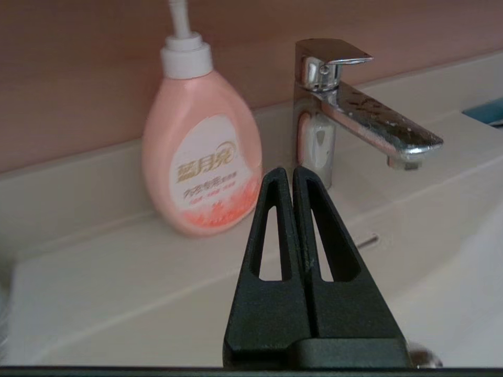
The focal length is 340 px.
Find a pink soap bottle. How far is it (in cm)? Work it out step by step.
Position in the image: (201, 142)
Opposite edges: (202, 40), (202, 235)
Size in pixels = 235 − 40 = 195 px
True size ≈ 18.1 cm
Depth = focal length × true size / size in pixels = 340 × 18.1 / 195 = 31.6 cm
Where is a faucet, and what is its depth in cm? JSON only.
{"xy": [332, 105], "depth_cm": 27.7}
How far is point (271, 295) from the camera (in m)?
0.077
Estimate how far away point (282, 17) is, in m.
0.347
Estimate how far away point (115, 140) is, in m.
0.340
